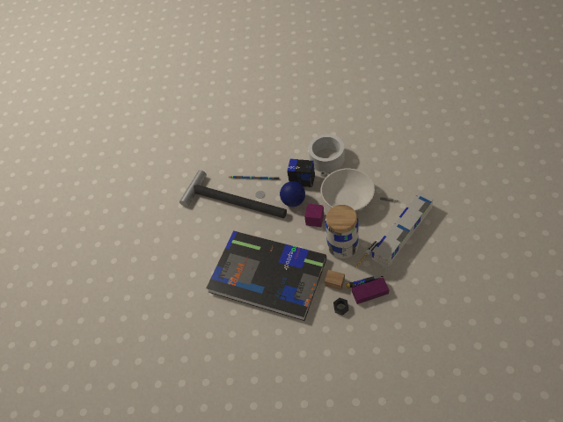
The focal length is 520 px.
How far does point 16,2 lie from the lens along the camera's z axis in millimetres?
2096

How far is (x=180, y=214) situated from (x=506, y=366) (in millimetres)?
861

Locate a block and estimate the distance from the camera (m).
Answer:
[369,290], 1.184 m

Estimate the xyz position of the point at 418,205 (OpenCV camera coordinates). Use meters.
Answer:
(0.335, -0.014, 1.276)

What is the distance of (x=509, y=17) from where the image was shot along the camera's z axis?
1.689m

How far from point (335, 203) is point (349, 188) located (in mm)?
60

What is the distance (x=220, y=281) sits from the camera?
1242mm

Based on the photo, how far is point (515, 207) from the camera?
4.218 ft

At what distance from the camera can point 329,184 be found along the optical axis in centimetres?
136.3

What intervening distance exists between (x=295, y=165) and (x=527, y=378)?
2.362 feet

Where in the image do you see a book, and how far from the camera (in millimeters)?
(267, 274), 1238 millimeters

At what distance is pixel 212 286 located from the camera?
48.74 inches

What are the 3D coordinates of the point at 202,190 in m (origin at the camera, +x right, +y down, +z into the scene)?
(-0.212, -0.056, 1.403)

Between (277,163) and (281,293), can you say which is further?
(277,163)

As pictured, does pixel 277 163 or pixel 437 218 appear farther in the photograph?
pixel 277 163

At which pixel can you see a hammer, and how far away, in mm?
(227, 197), 1380 mm

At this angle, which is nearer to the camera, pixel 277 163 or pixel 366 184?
pixel 366 184

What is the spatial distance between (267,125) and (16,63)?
1.001 meters

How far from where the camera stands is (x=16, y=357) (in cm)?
121.8

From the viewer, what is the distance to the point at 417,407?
41.40 inches
